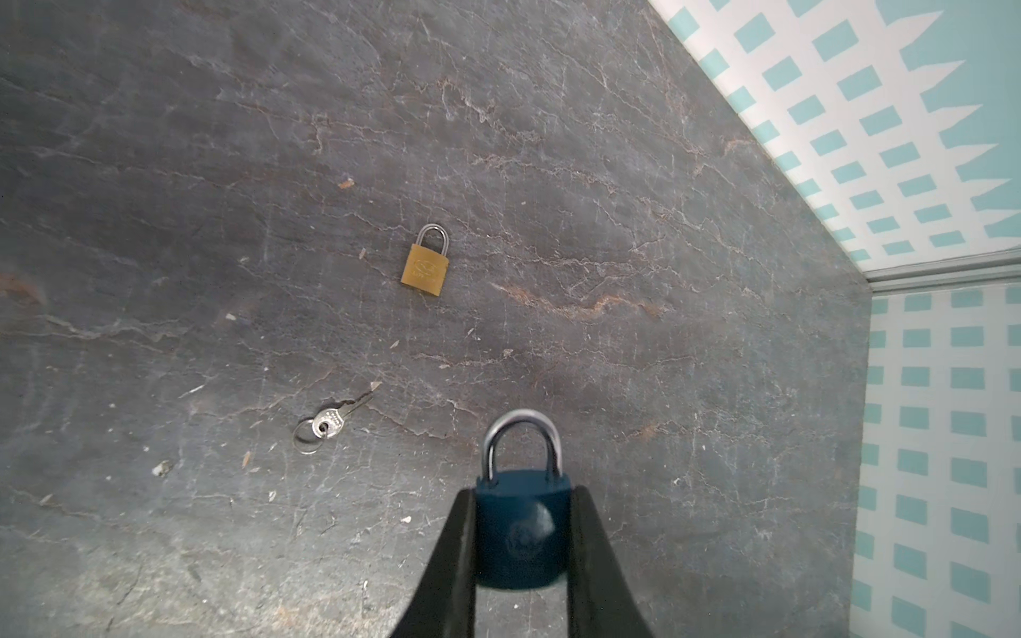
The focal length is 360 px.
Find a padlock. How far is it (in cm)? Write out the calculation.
Position in the image: (522, 499)
Edges: (476, 499), (569, 499)
Size in pixels = 569 − 476 = 93 px
Real size ≈ 2.2 cm
Depth = focal length × real size / size in pixels = 360 × 2.2 / 93 = 8.5 cm
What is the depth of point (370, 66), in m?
0.22
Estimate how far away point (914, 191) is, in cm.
47.6
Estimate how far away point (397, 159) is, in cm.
22.7
